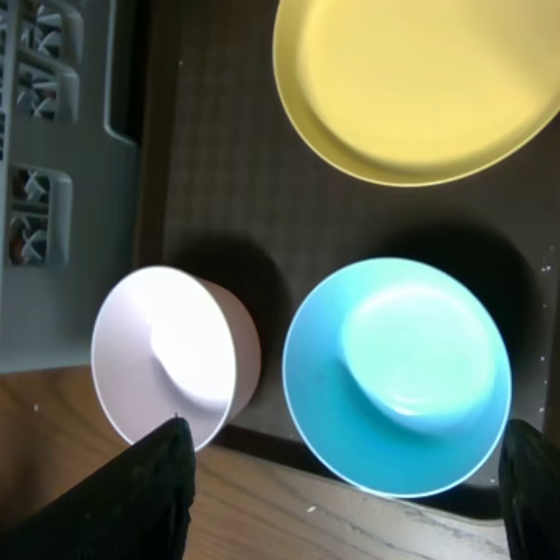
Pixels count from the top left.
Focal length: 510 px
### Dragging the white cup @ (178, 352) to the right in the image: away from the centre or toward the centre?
toward the centre

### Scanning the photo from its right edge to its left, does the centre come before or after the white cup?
before

